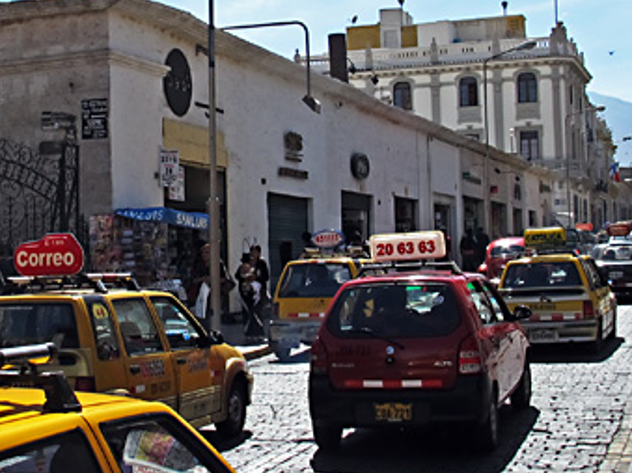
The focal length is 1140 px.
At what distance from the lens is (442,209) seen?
4628cm

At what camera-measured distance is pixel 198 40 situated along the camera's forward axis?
24.5 meters

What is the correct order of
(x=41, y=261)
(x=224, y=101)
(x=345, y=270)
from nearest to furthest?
(x=41, y=261), (x=345, y=270), (x=224, y=101)

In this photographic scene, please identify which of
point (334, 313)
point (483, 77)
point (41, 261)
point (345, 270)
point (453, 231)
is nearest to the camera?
point (334, 313)

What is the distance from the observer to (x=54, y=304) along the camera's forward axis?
385 inches

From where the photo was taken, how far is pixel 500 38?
7573 cm

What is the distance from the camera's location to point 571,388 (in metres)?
14.8

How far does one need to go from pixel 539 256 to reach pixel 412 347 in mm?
9991

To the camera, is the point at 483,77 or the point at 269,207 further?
the point at 483,77

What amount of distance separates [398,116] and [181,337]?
2896 cm

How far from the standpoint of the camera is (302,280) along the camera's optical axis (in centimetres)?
2003

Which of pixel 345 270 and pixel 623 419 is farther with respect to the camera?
pixel 345 270

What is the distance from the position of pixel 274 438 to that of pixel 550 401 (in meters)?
3.72

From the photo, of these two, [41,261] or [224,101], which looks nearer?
[41,261]

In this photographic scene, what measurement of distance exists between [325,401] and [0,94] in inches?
540

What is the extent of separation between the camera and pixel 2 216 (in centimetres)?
2165

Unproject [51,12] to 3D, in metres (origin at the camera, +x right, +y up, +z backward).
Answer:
(-5.06, 4.32, -21.29)

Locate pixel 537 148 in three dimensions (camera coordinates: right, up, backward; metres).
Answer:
(13.76, 5.60, -73.87)

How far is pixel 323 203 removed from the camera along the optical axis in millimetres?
32093

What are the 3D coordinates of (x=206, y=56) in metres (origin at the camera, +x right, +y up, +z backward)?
(-2.43, 4.00, -25.08)

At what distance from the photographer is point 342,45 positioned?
42307 millimetres

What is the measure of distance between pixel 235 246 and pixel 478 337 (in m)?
15.8

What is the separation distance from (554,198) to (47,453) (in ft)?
234
